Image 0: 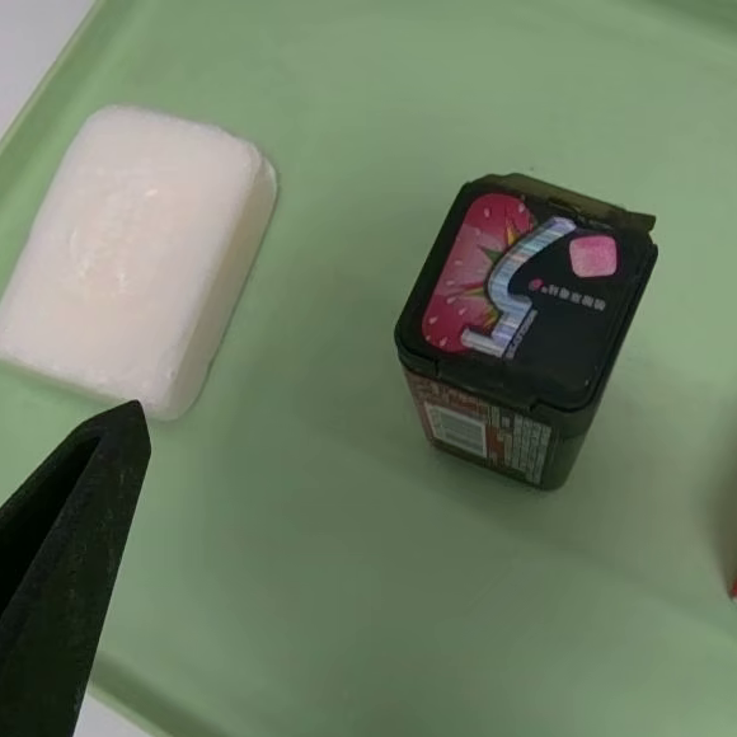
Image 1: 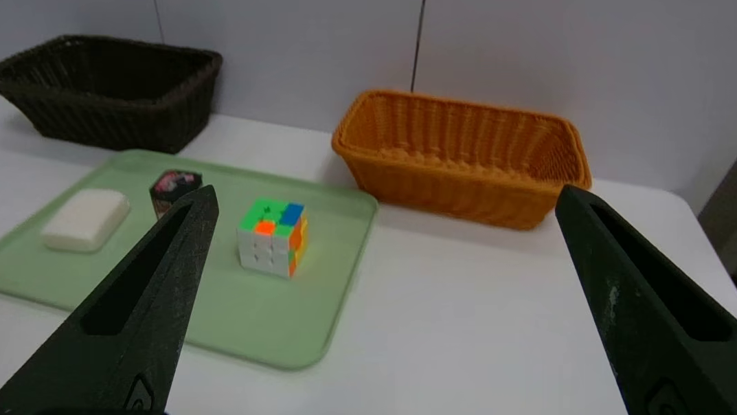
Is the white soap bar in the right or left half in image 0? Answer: Left
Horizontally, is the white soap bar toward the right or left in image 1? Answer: Left
